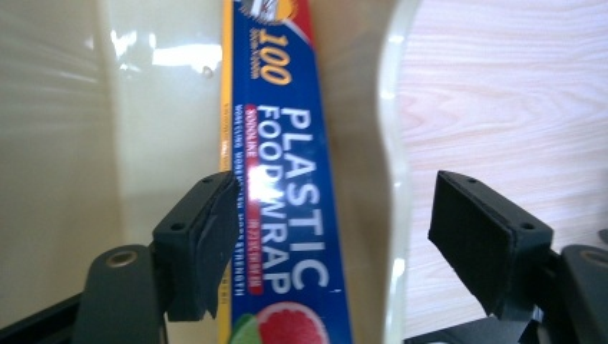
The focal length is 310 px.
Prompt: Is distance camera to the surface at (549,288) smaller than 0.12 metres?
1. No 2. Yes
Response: 2

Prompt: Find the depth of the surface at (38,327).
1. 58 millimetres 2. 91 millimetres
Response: 1

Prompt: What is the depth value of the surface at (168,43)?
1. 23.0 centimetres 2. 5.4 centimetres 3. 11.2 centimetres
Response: 1

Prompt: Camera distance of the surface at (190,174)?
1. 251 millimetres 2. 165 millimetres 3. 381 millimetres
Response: 1

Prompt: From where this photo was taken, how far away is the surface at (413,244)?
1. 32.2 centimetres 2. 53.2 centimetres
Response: 1

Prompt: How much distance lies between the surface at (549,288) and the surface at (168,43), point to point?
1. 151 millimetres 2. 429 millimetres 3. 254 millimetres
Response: 3

